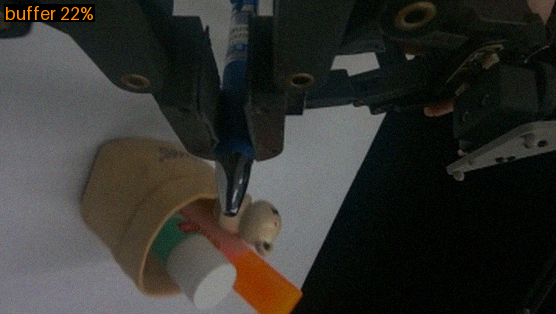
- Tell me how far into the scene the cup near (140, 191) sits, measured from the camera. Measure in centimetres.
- About 17 cm
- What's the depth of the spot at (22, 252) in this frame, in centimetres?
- About 19 cm
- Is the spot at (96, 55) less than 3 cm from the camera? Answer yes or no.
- No
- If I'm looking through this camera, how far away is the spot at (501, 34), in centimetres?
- About 17 cm
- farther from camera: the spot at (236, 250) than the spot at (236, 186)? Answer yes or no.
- Yes
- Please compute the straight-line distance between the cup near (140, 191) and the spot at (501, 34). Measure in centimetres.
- About 20 cm
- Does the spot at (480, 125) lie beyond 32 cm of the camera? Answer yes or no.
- No
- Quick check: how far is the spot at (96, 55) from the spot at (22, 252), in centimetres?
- About 19 cm
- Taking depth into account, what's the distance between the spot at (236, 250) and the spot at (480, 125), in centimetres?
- About 16 cm
